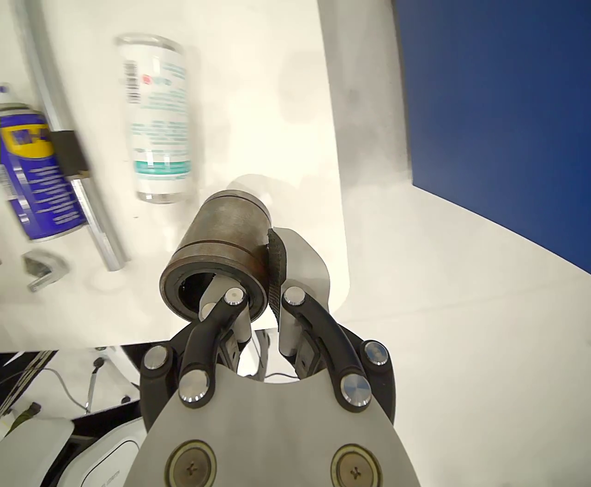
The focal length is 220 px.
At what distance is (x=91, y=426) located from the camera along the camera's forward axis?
0.528 metres

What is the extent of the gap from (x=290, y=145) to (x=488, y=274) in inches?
47.75

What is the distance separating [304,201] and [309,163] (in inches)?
1.19

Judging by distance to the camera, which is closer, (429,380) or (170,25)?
(170,25)

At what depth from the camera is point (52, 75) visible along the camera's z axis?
5.85 inches

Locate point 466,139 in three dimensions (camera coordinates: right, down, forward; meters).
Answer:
(0.392, -0.206, 0.438)

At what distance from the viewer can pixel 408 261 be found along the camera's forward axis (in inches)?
36.09

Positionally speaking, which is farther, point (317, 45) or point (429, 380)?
point (429, 380)

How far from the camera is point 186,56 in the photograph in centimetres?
14.4

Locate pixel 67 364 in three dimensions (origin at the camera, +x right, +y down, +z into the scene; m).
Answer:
(-1.288, 0.765, 1.282)

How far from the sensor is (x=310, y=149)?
6.51 inches

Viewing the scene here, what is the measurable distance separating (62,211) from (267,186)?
0.161m

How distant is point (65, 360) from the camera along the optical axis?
126.5 cm

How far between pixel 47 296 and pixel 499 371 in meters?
1.942

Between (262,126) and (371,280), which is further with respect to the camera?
(371,280)

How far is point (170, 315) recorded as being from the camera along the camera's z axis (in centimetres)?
25.0

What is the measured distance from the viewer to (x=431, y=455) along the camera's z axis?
5.151 ft
